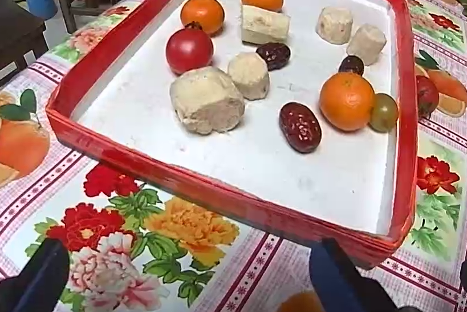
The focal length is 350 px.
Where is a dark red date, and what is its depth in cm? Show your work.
Location: (298, 123)
Edge pixels: (288, 103), (312, 151)
Size in the image = sqrt((312 - 288)^2 + (151 - 103)^2) = 54 px
True size ≈ 3.1 cm
Depth = focal length * true size / size in the image = 350 * 3.1 / 54 = 20.1 cm
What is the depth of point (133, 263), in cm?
16.1
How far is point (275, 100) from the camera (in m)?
0.224
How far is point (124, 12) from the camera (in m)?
0.291
